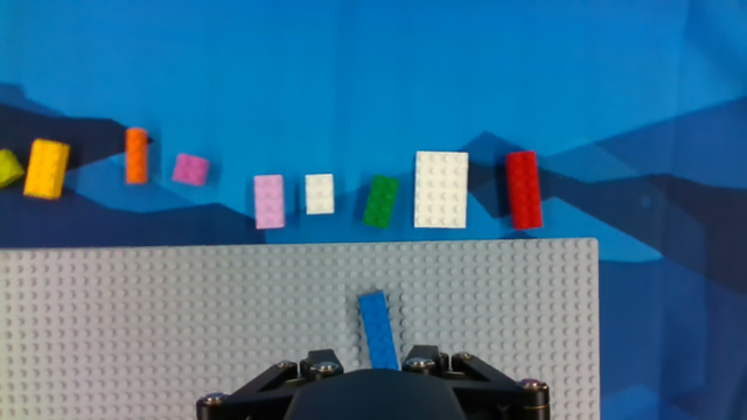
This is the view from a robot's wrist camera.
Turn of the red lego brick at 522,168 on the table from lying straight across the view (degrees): 85
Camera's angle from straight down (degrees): 1
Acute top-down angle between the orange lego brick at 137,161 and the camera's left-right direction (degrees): 87
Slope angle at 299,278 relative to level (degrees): 2
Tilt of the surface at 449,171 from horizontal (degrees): 2
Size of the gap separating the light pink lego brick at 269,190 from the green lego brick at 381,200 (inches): 2
